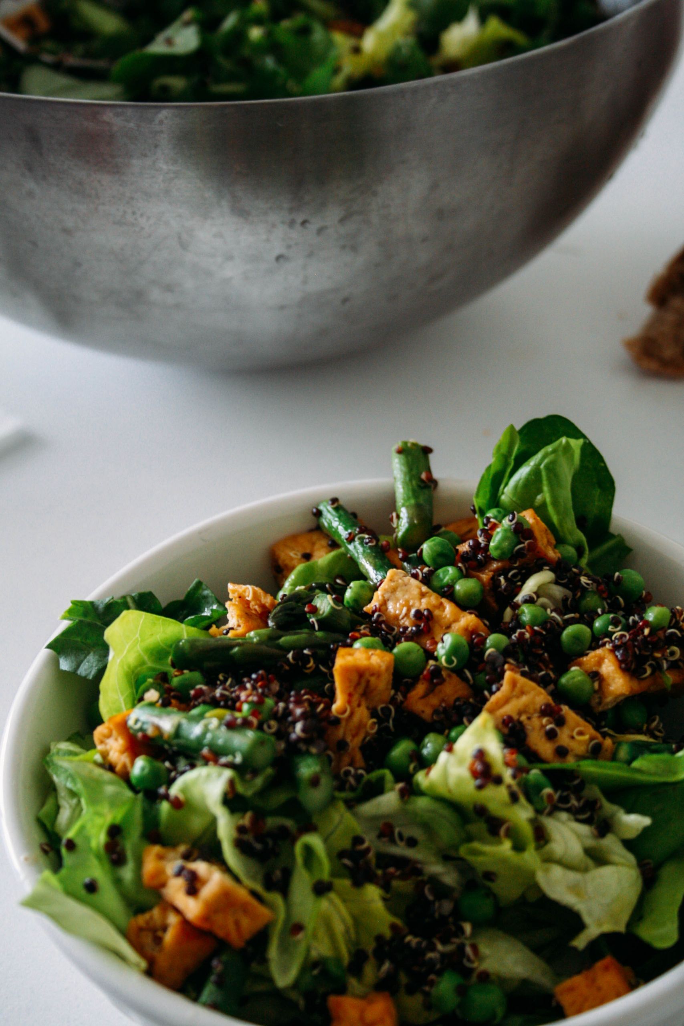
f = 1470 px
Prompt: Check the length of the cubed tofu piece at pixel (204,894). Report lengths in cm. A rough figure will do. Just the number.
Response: 3

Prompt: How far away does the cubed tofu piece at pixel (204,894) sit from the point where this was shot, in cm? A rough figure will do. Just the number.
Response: 31

